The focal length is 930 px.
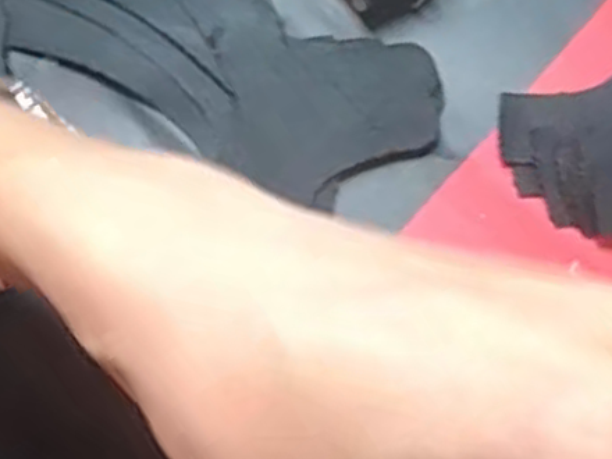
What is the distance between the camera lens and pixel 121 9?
38.4 centimetres

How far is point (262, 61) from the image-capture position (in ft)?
1.231

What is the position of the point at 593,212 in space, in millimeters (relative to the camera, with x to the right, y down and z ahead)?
(112, -7, 352)

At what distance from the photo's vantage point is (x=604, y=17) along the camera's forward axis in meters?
0.371

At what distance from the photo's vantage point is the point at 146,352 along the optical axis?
0.155 metres

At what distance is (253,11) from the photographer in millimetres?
377

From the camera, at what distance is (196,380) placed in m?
0.149

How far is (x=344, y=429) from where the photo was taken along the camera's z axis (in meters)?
0.135

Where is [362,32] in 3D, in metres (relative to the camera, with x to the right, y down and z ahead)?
(0.024, -0.082, 0.382)

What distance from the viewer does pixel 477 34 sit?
1.244 ft

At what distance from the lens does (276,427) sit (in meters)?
0.142

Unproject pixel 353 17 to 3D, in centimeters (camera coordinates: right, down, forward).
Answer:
(2.0, -8.8, 38.2)
